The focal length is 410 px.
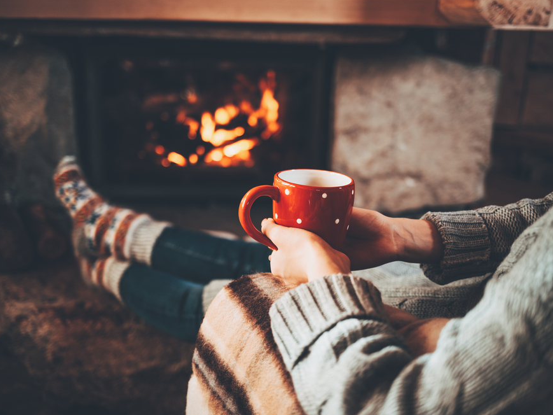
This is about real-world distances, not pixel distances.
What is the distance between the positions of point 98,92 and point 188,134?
0.36 metres

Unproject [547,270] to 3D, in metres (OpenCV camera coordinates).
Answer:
(0.23, 0.05, 0.34)

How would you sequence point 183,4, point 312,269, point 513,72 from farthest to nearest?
point 513,72 → point 183,4 → point 312,269

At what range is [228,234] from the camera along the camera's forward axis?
1.16 metres

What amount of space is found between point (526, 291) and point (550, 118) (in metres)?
2.47

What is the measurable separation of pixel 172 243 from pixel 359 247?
0.51 meters

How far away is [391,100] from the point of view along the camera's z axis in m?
1.48

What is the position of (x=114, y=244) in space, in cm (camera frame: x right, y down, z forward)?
(-41, 9, 101)

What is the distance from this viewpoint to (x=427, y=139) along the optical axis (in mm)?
1498

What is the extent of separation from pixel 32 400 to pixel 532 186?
250 cm

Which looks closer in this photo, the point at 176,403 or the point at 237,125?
the point at 176,403

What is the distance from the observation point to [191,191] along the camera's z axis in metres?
1.63

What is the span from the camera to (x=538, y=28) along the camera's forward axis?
1.21m

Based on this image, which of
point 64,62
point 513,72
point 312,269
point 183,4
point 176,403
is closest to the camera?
point 312,269

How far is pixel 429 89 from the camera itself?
146cm

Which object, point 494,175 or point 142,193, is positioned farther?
point 494,175

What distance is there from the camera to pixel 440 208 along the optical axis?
1.58m

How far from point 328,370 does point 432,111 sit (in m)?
1.30

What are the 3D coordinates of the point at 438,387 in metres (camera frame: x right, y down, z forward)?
(0.14, 0.15, 0.35)

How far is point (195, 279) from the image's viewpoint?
99 centimetres

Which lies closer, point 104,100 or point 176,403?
point 176,403

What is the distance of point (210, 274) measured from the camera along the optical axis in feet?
3.22

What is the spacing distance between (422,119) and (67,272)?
1307mm
